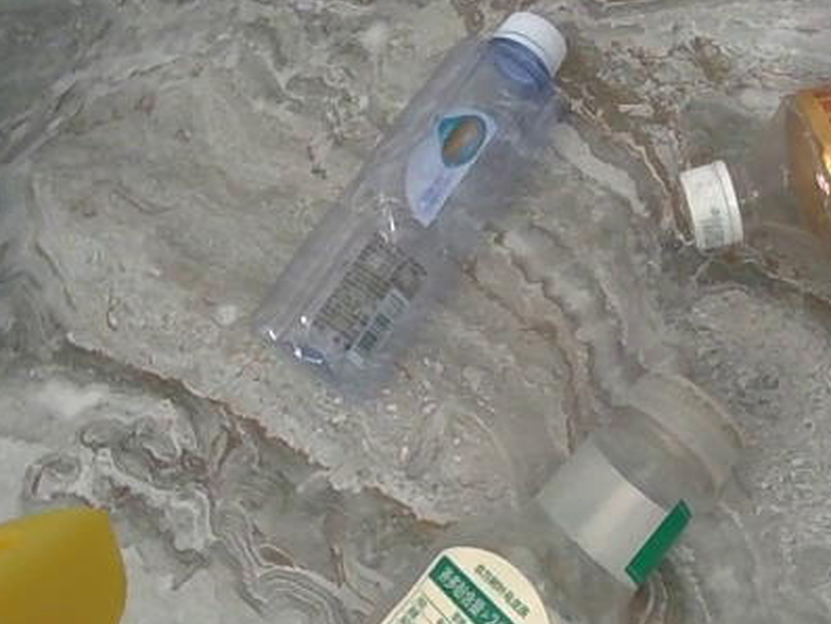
Q: How far should you strafe to line up with the bottle @ (x=346, y=304)? I need it in m. Reply in plain English.
A: Roughly 0.06 metres to the left.
Q: distance from camera to the bottle @ (x=346, y=304)? I need it in m. Reply in plain English.
A: Close to 0.30 metres.
